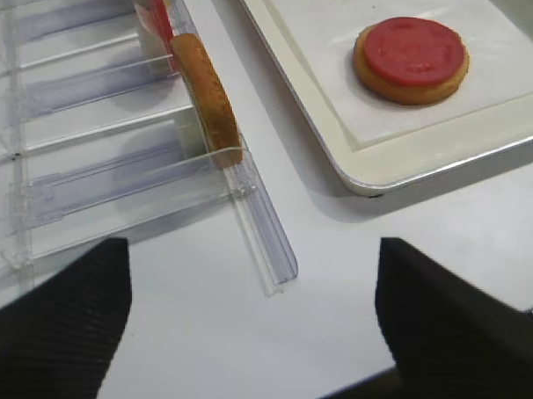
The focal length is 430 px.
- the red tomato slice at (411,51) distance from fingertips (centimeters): 31.5
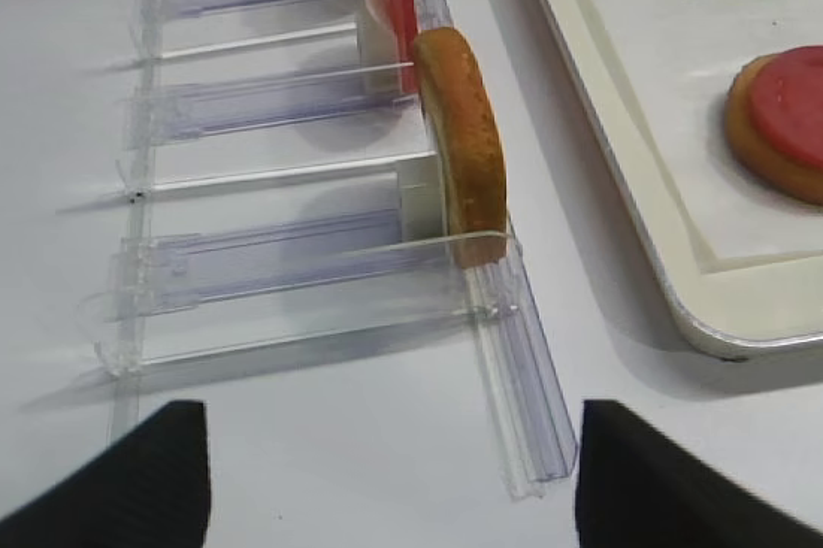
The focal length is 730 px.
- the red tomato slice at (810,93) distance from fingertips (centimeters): 33.0
